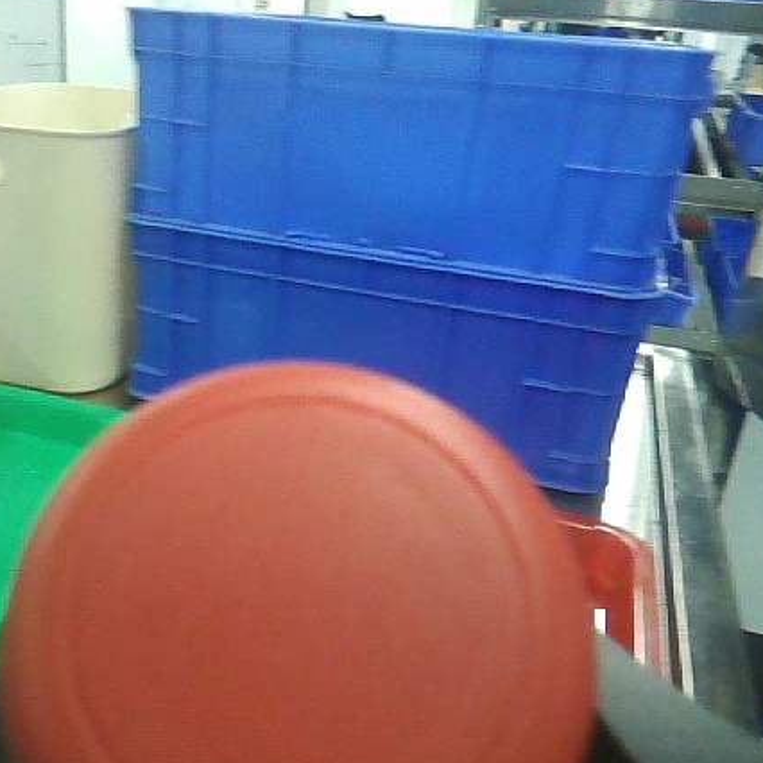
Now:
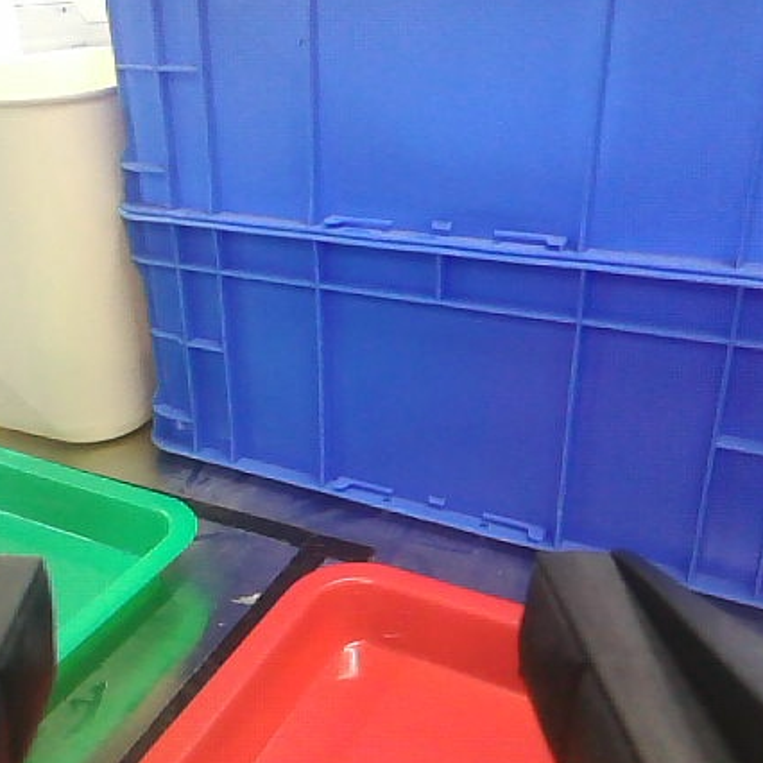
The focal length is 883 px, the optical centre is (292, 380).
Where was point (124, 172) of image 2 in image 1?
[134, 190]
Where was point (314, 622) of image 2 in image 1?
hidden
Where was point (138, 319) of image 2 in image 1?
[127, 298]
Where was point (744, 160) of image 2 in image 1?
[546, 212]
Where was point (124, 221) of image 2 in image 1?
[131, 225]
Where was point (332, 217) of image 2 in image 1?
[291, 230]
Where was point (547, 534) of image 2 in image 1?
hidden
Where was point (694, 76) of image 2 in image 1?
[520, 161]
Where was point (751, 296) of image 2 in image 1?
[547, 292]
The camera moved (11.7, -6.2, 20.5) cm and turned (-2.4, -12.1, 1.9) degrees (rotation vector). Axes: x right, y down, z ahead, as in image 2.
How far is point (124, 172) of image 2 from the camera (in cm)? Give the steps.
In image 1: (134, 190)
Lens distortion: small
Without the rotation = (134, 190) rotated by (2.4, 12.1, -1.9) degrees = (315, 156)
Disparity in x = 315 − 124 = 191 px
Pixels from centre = 315 − 292 = 23 px
Depth = (focal length × move right − pixels from centre × move ahead) / disparity = (883 × 11.7 − 23 × 20.5) / 191 = (10331.1 − 471.5) / 191 = 9859.6 / 191 = 51.6 cm
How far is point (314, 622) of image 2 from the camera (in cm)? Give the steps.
In image 1: hidden, so can't triangulate
Estimated depth ≈ 40.0 cm
